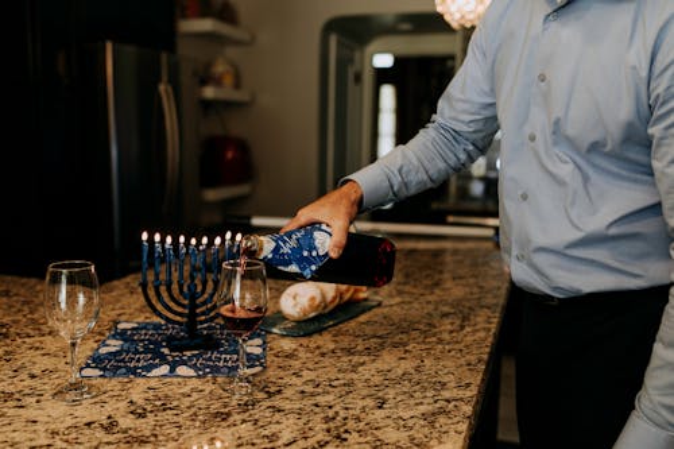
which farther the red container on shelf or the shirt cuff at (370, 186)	The red container on shelf.
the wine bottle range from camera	1.8 meters.
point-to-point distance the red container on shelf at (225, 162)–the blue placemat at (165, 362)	2.9 meters.
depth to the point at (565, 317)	1.8 meters.
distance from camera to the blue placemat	1.7 meters.
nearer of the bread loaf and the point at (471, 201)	The bread loaf.
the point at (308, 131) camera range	5.0 meters.
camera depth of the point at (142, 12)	4.1 meters.
